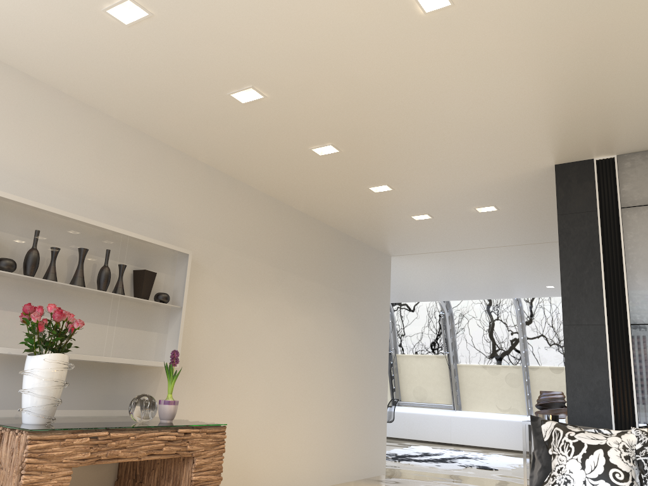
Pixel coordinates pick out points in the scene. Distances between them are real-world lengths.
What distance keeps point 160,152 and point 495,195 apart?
10.1ft

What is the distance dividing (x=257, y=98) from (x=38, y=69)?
140cm

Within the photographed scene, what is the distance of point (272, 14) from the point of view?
9.65 ft

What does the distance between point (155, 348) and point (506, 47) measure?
309cm

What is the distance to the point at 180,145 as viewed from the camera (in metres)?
4.65

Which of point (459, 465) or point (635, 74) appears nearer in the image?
point (635, 74)

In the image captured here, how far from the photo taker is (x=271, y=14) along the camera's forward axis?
9.65 ft

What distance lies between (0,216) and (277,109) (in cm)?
187

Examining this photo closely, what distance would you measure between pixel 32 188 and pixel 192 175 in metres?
1.45

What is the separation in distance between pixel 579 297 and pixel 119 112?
146 inches

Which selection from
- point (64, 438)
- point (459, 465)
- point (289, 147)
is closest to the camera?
point (64, 438)

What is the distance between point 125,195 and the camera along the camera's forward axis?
4.23 metres

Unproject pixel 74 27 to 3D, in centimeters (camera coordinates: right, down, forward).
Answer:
(-140, -121, 315)

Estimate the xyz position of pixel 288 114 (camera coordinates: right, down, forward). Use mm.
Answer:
(-255, -918, 4001)

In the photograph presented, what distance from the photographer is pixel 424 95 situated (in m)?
3.64

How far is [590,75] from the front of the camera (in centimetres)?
332

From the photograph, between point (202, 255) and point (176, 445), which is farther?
point (202, 255)

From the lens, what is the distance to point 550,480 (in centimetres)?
332

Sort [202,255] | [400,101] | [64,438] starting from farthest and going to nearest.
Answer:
1. [202,255]
2. [400,101]
3. [64,438]

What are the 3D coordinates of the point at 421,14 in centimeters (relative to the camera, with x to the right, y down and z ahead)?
(50, -117, 287)

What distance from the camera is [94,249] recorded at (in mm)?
3778

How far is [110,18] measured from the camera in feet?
9.99

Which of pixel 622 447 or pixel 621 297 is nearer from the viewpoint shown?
pixel 622 447
